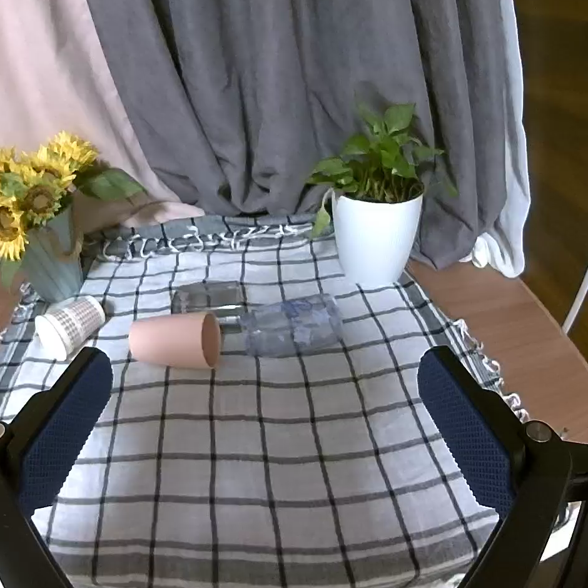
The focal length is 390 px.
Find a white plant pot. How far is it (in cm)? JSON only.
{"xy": [375, 236], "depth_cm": 53.4}
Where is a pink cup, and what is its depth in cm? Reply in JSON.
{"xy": [177, 340], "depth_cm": 44.7}
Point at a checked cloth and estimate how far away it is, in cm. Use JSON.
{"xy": [291, 484], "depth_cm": 32.9}
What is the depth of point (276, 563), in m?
0.255
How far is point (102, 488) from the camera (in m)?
0.323
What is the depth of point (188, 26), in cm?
52.7
